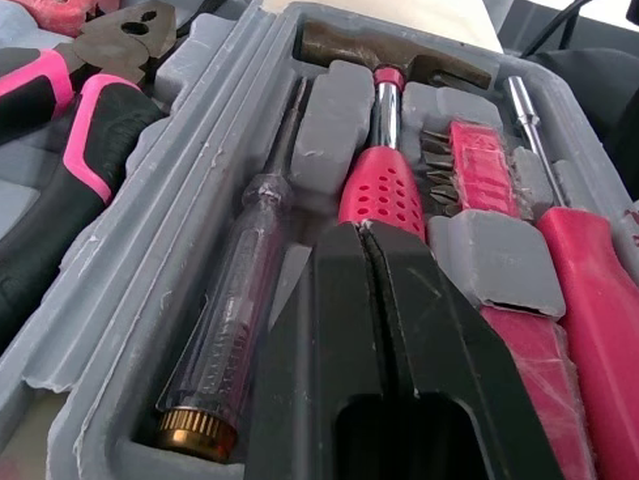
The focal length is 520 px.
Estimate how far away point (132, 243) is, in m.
0.10
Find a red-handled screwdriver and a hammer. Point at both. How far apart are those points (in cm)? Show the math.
Red-handled screwdriver: pixel (380, 190), depth ≈ 12.7 cm
Hammer: pixel (322, 43), depth ≈ 18.8 cm
Offset across the image ≈ 5.5 cm
Depth offset = 18.8 - 12.7 = 6.1 cm
Distance = sqrt(offset across the image^2 + depth offset^2) = sqrt(5.5^2 + 6.1^2) = 8.2 cm
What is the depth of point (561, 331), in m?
0.11
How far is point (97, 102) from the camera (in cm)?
13.0
